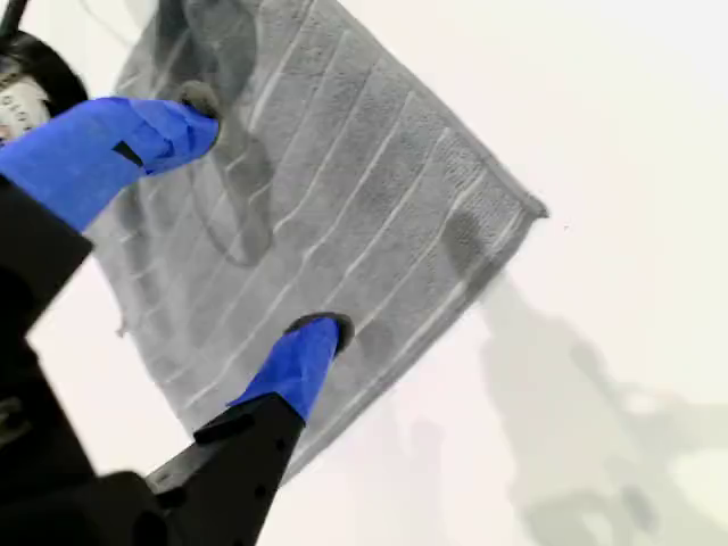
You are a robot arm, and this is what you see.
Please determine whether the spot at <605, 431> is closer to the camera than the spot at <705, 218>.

No.

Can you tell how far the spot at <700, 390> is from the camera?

7.1 inches.

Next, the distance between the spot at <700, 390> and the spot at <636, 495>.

2.0 inches.

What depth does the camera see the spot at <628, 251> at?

7.5 inches.

